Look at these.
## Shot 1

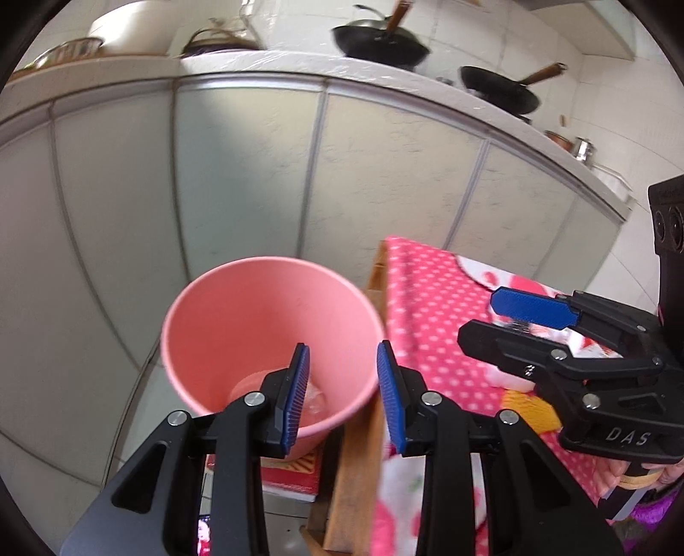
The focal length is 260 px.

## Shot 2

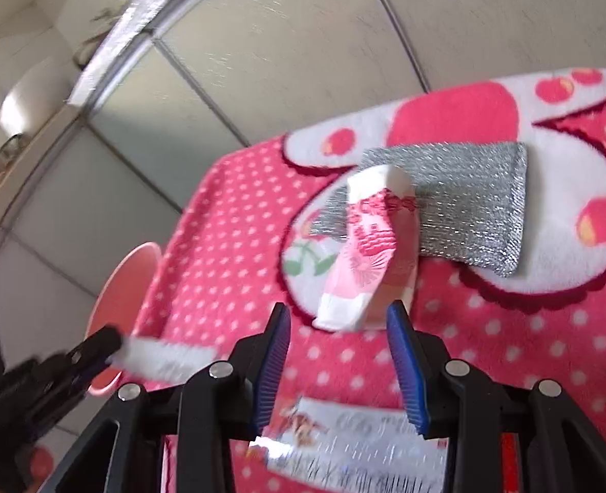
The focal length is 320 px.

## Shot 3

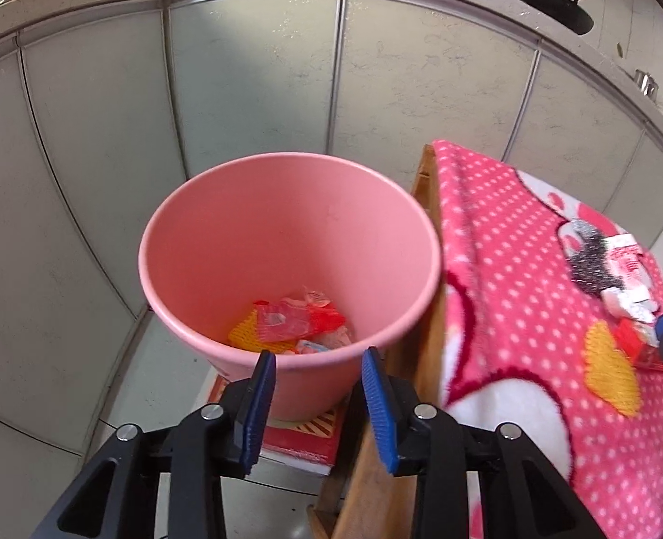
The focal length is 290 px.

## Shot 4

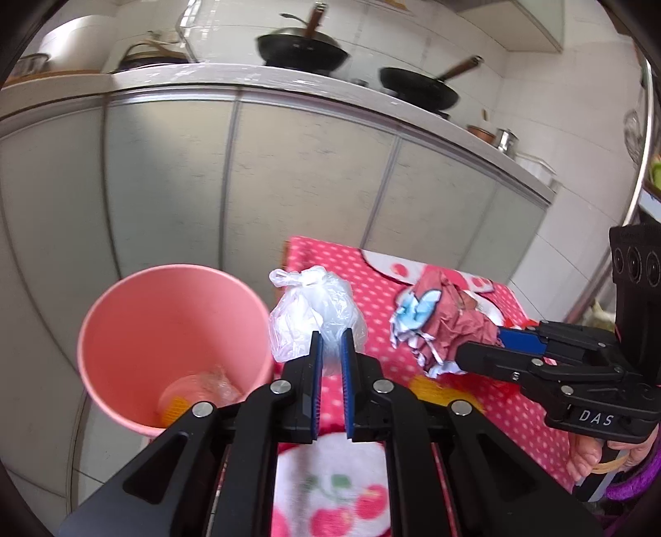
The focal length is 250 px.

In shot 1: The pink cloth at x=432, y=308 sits 30.5 centimeters from the camera.
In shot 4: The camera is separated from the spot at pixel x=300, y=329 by 12.3 centimeters.
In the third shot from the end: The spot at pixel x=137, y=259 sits 42.9 centimeters from the camera.
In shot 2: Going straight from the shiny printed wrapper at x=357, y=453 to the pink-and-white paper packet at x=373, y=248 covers 9.1 centimeters.
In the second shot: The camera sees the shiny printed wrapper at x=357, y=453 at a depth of 10.2 centimeters.
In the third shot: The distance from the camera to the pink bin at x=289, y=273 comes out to 36.7 centimeters.
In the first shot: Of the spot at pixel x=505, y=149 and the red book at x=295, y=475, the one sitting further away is the spot at pixel x=505, y=149.
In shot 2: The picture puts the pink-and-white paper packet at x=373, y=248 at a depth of 14.5 centimeters.
